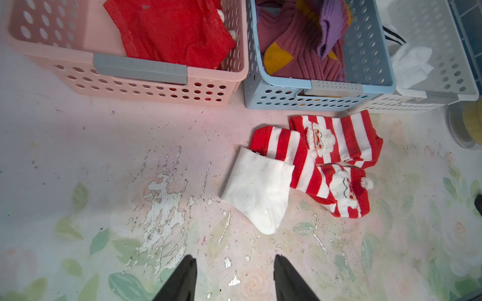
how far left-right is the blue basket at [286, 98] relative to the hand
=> right by 0.074 m
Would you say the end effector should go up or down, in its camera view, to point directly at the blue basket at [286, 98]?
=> up
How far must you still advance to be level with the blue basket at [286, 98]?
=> 0.193 m
